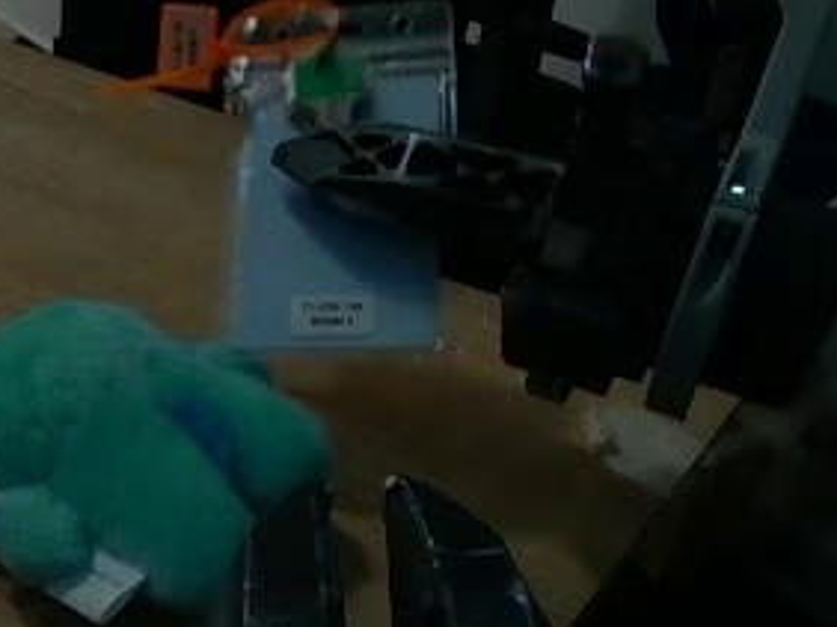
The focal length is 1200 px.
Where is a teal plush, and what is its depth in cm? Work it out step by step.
Position in the image: (84, 435)
Edge pixels: (10, 569), (201, 346)
Size in pixels = √((201 − 10)² + (569 − 346)²) = 294 px
Real size ≈ 7.0 cm
Depth = focal length × real size ÷ size in pixels = 1200 × 7.0 ÷ 294 = 28.6 cm
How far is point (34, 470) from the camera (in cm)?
27.7
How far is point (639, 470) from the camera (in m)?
0.357
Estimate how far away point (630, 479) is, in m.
0.351
